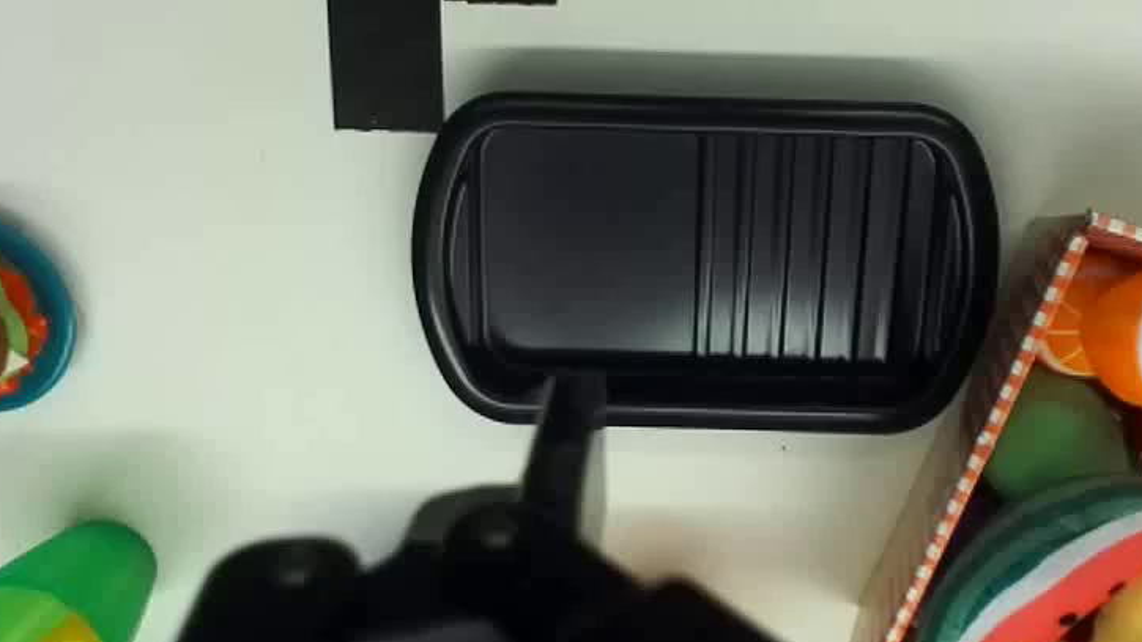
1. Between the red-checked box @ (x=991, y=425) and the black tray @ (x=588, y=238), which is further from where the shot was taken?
It would be the black tray.
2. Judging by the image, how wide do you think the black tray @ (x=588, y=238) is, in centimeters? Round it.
15 cm
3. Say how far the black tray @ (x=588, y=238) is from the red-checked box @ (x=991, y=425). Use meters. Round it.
roughly 0.20 m
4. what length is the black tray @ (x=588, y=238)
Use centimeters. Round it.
That's around 26 cm.
